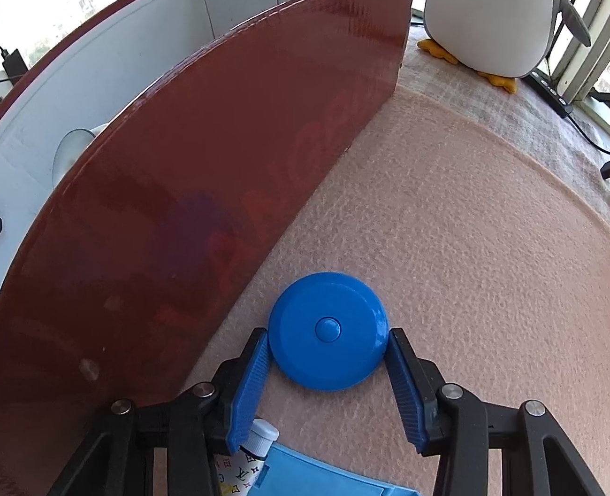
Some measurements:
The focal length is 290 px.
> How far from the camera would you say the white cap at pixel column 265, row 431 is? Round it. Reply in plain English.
The estimated depth of the white cap at pixel column 265, row 431 from the camera is 10 centimetres.
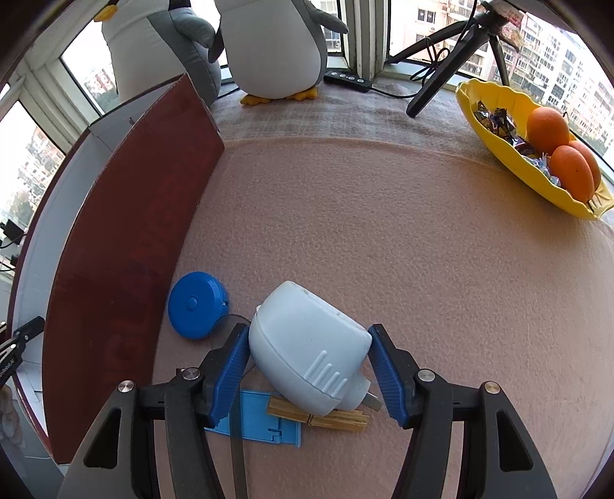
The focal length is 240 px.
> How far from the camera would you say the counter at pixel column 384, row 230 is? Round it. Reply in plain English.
The estimated depth of the counter at pixel column 384, row 230 from the camera is 17 centimetres.
